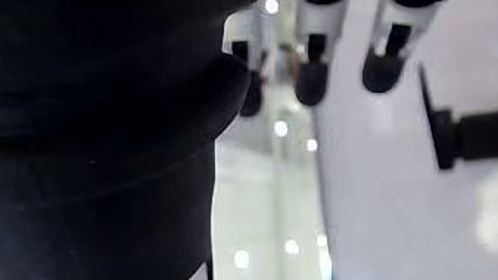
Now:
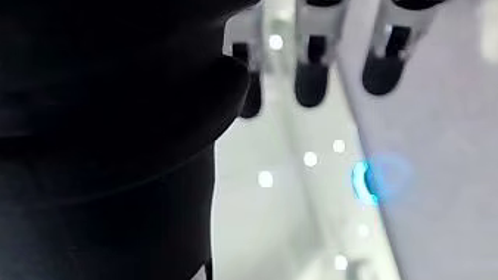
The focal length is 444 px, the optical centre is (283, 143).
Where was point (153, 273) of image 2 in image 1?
on the gripper
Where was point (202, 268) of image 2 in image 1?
on the gripper
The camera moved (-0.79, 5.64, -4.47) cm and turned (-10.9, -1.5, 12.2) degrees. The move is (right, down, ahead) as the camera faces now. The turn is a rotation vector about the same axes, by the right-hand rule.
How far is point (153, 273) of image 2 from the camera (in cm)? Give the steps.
In image 1: it moves with the camera, so can't triangulate
Depth ≈ 6.7 cm
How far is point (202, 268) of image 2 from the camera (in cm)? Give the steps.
In image 1: it moves with the camera, so can't triangulate
Depth ≈ 7.7 cm
